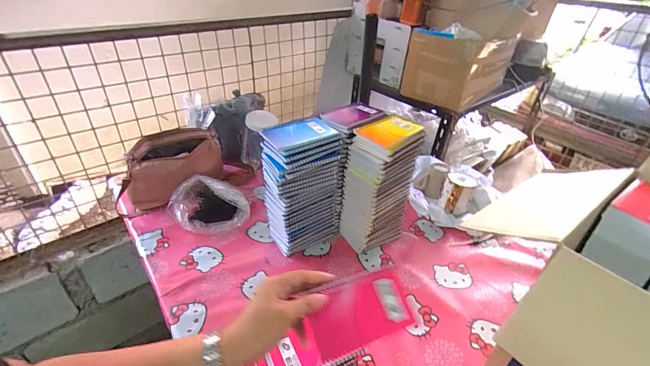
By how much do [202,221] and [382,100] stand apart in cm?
81.6

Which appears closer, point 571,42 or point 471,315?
point 471,315

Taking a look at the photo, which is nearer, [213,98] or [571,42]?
[213,98]

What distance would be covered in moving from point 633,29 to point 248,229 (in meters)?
1.626

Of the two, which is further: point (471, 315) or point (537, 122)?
point (537, 122)

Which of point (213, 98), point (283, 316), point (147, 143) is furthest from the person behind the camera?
point (213, 98)

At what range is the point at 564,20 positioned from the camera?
1.369 m

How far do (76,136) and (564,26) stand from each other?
181.1 cm

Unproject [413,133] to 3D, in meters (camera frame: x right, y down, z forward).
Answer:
(0.180, -0.101, 0.667)

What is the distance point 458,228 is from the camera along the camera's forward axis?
2.716 feet

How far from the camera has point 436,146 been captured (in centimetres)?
111.5

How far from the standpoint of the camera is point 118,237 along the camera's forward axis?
1028 millimetres

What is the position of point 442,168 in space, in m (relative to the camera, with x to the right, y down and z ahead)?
(0.328, -0.040, 0.917)

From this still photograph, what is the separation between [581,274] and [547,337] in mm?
81

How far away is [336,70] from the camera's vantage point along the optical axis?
4.387 feet

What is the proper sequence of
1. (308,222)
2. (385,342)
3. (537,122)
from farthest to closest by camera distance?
(537,122) → (308,222) → (385,342)

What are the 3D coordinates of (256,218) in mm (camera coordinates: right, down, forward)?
(-176, 92, 846)

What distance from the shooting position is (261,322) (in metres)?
0.365

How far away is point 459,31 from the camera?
3.275 feet

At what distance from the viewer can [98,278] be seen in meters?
1.004

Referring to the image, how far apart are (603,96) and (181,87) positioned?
69.21 inches

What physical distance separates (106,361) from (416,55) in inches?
41.80

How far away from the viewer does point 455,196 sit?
847 mm
